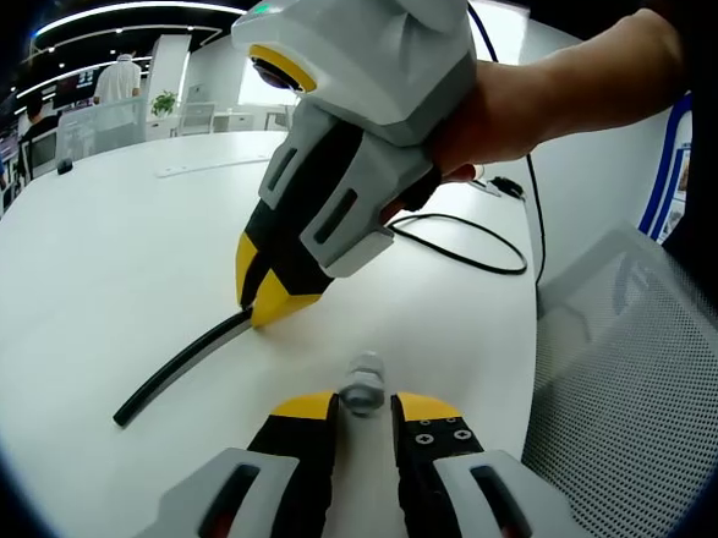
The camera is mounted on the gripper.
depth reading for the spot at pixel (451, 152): 0.096 m
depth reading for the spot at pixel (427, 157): 0.092 m
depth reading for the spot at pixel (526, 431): 0.124 m
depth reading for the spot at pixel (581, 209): 1.585 m
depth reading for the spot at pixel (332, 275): 0.121 m
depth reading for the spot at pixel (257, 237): 0.136 m
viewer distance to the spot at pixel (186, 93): 4.143 m
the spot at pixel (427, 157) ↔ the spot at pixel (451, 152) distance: 0.014 m
